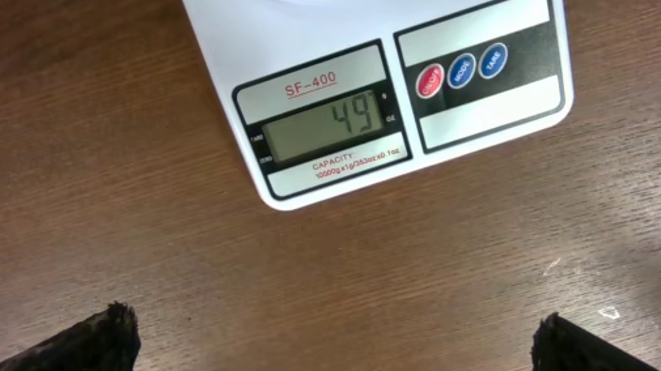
> How far must the arm move sideways so the gripper is aligned with the white scale at (369, 94)? (in centimeters)
1.2 cm right.
> How far is the white scale at (369, 94) in front of your fingers, counting only the gripper's forward direction? (in centimeters)
Around 11.5 cm.
> In the tool frame, what's the up-or-down component of the offset to the white scale at (369, 94) from the tool axis? (in centimeters)
2.6 cm up.
